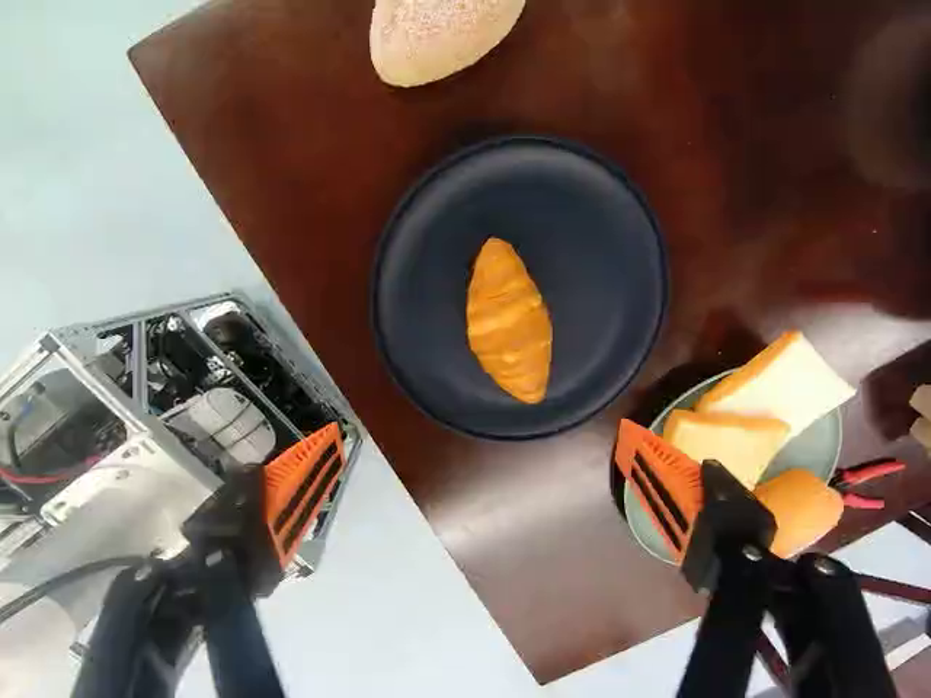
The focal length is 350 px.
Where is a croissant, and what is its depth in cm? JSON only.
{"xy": [509, 325], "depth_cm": 26.7}
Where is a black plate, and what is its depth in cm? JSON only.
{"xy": [597, 291], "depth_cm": 30.9}
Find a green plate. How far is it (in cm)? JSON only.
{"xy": [825, 444], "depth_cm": 37.9}
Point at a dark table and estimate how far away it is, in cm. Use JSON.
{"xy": [509, 583], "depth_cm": 41.0}
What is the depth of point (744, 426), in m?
0.327
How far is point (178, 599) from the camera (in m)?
0.102
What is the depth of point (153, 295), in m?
0.970
